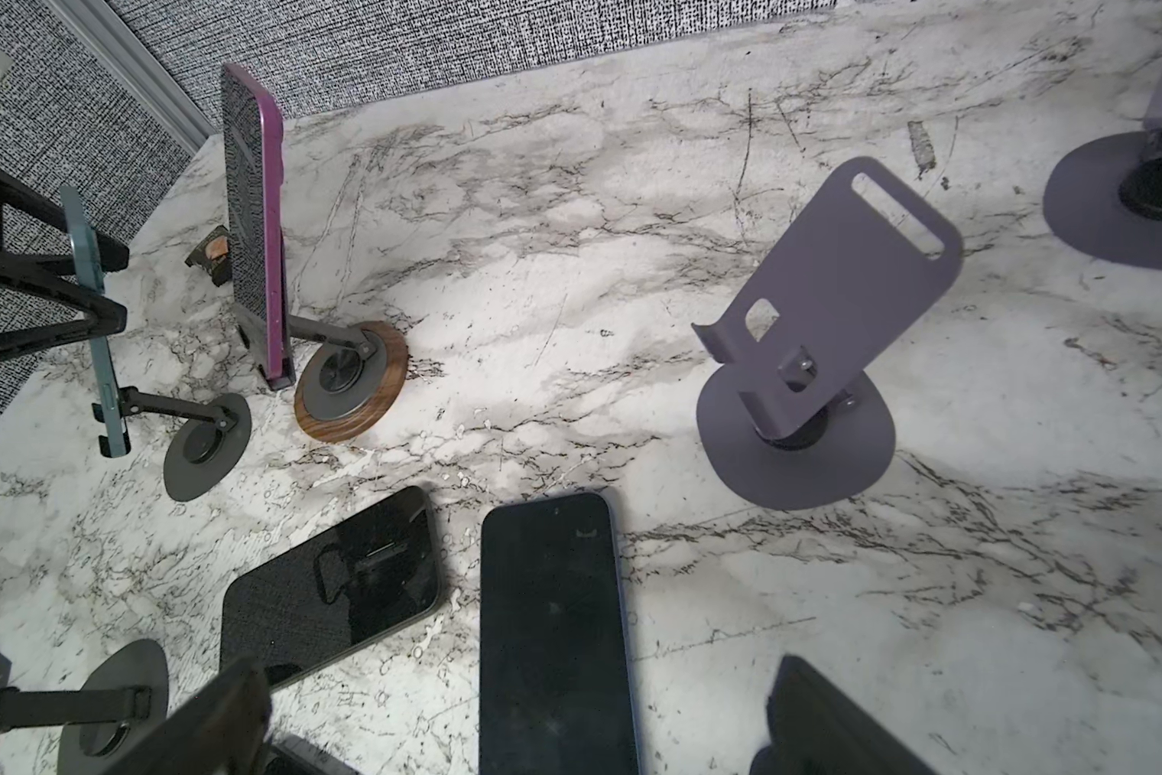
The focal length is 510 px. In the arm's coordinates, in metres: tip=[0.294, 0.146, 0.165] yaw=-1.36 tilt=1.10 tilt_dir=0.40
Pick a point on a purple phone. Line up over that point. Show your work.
Purple phone: pixel (254, 216)
Where the gripper would land: (655, 740)
Error right in the picture ≈ -0.160 m
Error up in the picture ≈ 0.213 m
Picture right, in the arm's axes = (cos(yaw), sin(yaw)) = (cos(-1.36), sin(-1.36)) = (0.209, -0.978)
Picture up, in the arm's axes = (-sin(yaw), cos(yaw)) = (0.978, 0.209)
Move = error right × picture right + error up × picture up = -0.160 × (0.209, -0.978) + 0.213 × (0.978, 0.209) = (0.175, 0.201) m
New position = tip + move = (0.294, 0.146) + (0.175, 0.201) = (0.469, 0.347) m
Length of the move = √(0.175² + 0.201²) = 0.267 m
Lined up before the move (within 0.02 m)? 0.267 ≥ 0.02, so no
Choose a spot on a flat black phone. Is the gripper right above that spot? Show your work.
Flat black phone: pixel (552, 669)
Where the gripper would land: (655, 740)
Error right in the picture ≈ -0.043 m
Error up in the picture ≈ 0.025 m
Picture right, in the arm's axes = (cos(yaw), sin(yaw)) = (cos(-1.36), sin(-1.36)) = (0.209, -0.978)
Picture up, in the arm's axes = (-sin(yaw), cos(yaw)) = (0.978, 0.209)
Move = error right × picture right + error up × picture up = -0.043 × (0.209, -0.978) + 0.025 × (0.978, 0.209) = (0.015, 0.047) m
New position = tip + move = (0.294, 0.146) + (0.015, 0.047) = (0.309, 0.193) m
Length of the move = √(0.015² + 0.047²) = 0.049 m
Lined up (within 0.02 m)? 0.049 ≥ 0.02, so no
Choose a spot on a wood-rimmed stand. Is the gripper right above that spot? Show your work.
Wood-rimmed stand: pixel (349, 386)
Where the gripper would land: (655, 740)
Error right in the picture ≈ -0.190 m
Error up in the picture ≈ 0.204 m
Picture right, in the arm's axes = (cos(yaw), sin(yaw)) = (cos(-1.36), sin(-1.36)) = (0.209, -0.978)
Picture up, in the arm's axes = (-sin(yaw), cos(yaw)) = (0.978, 0.209)
Move = error right × picture right + error up × picture up = -0.190 × (0.209, -0.978) + 0.204 × (0.978, 0.209) = (0.160, 0.228) m
New position = tip + move = (0.294, 0.146) + (0.160, 0.228) = (0.454, 0.374) m
Length of the move = √(0.160² + 0.228²) = 0.279 m
Lined up (within 0.02 m)? 0.279 ≥ 0.02, so no
